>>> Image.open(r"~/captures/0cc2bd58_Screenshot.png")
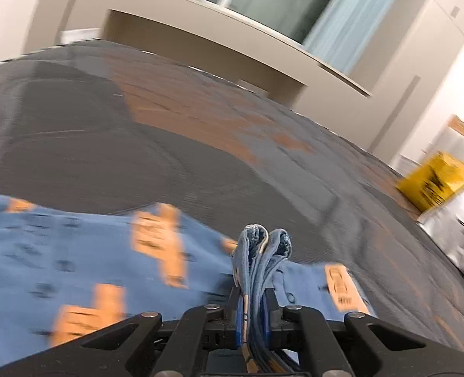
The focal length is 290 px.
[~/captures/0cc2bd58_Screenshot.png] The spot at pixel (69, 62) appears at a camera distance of 23.8 inches.
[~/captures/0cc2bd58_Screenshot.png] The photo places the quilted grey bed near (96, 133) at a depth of 14.5 inches.
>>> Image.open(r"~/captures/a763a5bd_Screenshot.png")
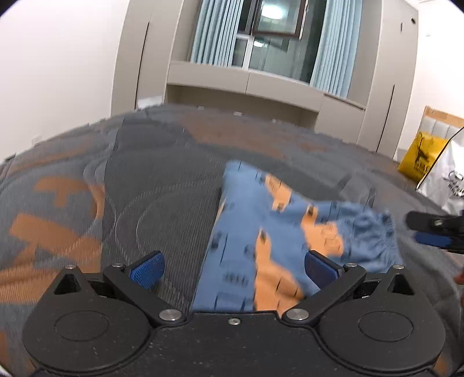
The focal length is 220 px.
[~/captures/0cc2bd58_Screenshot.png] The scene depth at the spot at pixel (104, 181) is 11.4 inches.
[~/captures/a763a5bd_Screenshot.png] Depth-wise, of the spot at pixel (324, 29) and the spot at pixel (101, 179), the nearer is the spot at pixel (101, 179).
